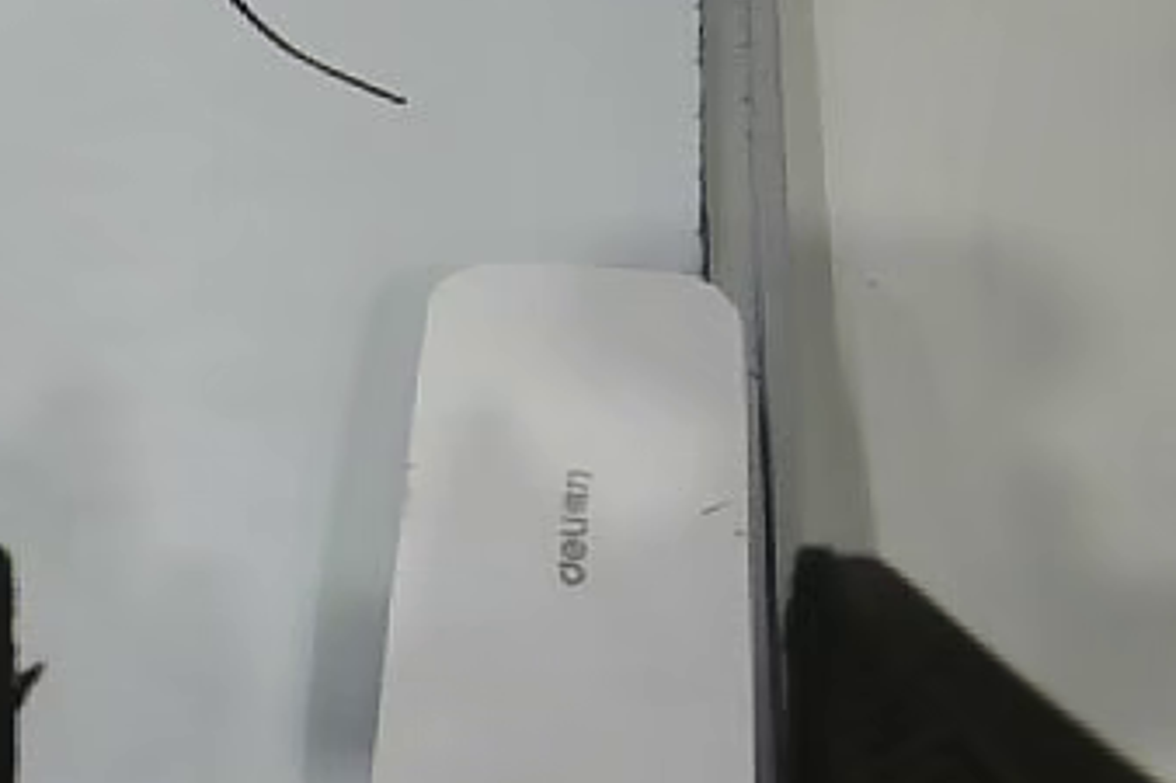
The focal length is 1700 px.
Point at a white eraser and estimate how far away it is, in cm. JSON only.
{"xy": [565, 722], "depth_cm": 24.0}
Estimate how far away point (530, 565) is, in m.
0.256
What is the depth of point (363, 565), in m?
0.292
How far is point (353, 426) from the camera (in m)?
0.308
